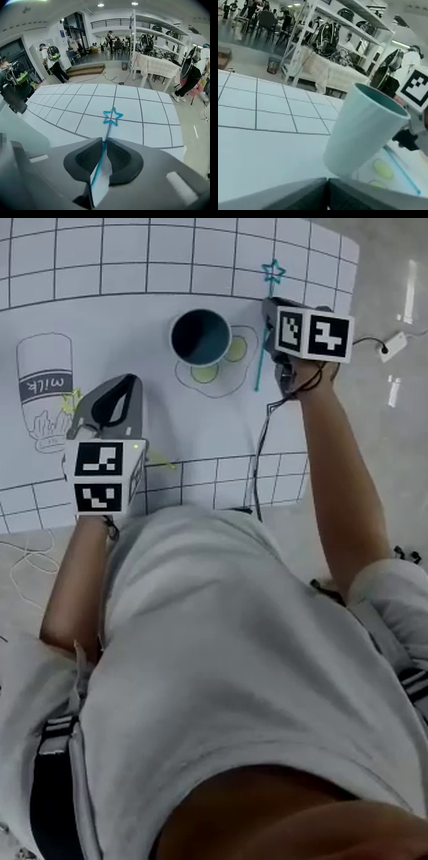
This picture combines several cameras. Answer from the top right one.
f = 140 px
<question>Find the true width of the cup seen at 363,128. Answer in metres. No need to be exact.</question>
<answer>Around 0.07 metres</answer>
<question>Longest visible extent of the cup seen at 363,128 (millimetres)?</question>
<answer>Around 131 millimetres</answer>
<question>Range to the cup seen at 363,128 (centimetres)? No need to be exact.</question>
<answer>Around 14 centimetres</answer>
